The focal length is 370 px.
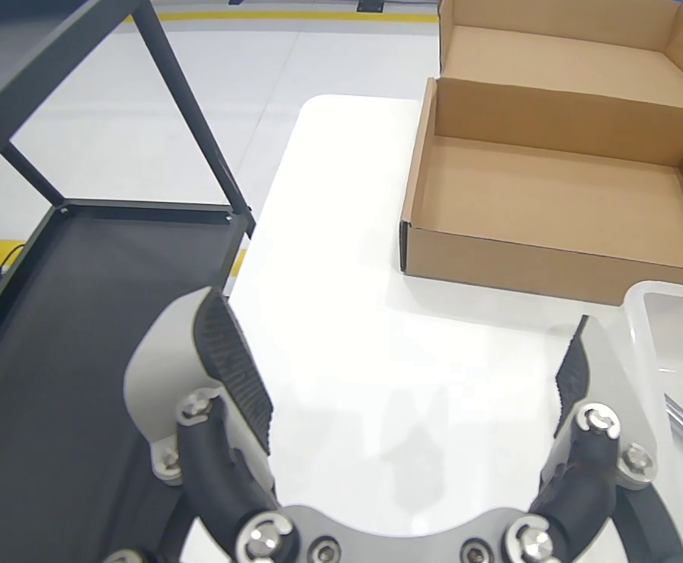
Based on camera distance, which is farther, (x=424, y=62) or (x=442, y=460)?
(x=424, y=62)

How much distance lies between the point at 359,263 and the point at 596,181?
0.276m

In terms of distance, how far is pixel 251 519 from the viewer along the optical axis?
69 millimetres

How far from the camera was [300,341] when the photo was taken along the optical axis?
0.992 ft

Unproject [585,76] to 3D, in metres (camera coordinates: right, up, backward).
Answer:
(0.281, 0.240, -0.398)

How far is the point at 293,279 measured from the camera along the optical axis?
13.26 inches

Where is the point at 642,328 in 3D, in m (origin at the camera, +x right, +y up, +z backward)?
(0.188, -0.029, -0.205)

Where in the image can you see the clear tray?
(636, 325)

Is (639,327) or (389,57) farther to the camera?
(389,57)

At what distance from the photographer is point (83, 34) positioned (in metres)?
0.331

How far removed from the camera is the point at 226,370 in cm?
10.1

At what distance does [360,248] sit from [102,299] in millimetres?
479

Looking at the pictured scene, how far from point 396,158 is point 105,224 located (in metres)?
0.592

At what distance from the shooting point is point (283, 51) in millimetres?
1885

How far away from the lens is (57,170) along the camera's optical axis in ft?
5.027

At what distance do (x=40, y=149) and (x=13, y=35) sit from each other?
1621mm

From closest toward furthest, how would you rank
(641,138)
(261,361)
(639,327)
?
(639,327) < (261,361) < (641,138)

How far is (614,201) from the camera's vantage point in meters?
0.356
